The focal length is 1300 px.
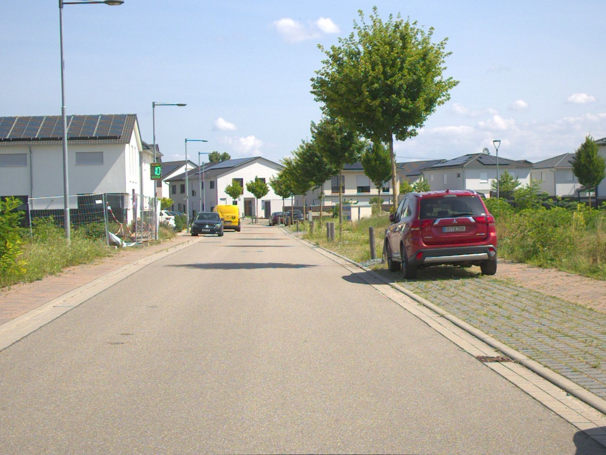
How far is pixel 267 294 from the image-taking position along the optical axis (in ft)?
70.6

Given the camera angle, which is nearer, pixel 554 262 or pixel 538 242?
pixel 554 262

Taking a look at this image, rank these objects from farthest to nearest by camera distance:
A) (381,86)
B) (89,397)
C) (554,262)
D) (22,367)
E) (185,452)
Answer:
1. (381,86)
2. (554,262)
3. (22,367)
4. (89,397)
5. (185,452)

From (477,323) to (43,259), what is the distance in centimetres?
1203

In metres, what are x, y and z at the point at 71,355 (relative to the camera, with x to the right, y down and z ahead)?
(-2.32, 1.27, 13.04)

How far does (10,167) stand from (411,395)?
229ft

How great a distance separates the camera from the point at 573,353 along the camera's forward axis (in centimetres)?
1286

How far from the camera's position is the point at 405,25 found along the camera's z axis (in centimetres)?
3146

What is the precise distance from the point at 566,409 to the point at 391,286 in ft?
45.5

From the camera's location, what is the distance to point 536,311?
17411 mm

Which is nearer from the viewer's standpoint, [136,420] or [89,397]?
[136,420]

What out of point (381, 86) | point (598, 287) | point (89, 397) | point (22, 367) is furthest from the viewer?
point (381, 86)

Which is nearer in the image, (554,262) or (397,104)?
(554,262)

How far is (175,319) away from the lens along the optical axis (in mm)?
16980

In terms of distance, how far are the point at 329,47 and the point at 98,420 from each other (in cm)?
2249

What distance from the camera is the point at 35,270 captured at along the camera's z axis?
966 inches

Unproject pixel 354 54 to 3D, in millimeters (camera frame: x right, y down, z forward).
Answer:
(1220, -4079, 30844)

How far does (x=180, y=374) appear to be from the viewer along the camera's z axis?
1157cm

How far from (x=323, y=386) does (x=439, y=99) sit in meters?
20.3

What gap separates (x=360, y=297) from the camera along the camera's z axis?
20707 mm

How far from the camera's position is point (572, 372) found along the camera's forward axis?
11562mm

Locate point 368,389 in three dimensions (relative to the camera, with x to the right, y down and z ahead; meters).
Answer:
(0.54, 1.34, 10.79)

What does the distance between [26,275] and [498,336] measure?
1224 centimetres
